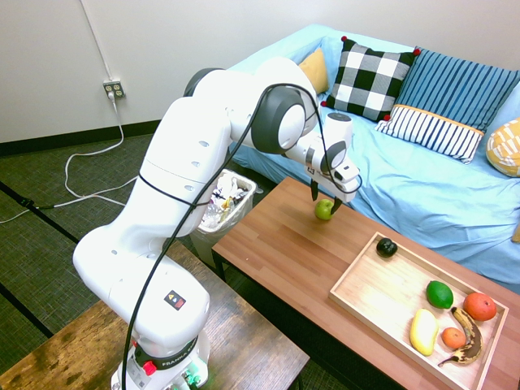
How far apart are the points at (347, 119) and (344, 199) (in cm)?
24.6
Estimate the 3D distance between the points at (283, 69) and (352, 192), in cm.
51.7
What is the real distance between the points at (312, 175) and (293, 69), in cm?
55.1
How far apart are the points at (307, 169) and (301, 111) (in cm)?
61.2
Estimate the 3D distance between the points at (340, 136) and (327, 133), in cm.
3.7
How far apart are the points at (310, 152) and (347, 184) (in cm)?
17.6
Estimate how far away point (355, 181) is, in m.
0.965
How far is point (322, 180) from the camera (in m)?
1.043
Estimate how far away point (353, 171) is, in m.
0.951
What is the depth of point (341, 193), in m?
0.990
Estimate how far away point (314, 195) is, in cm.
113.1
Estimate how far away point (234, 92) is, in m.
0.501
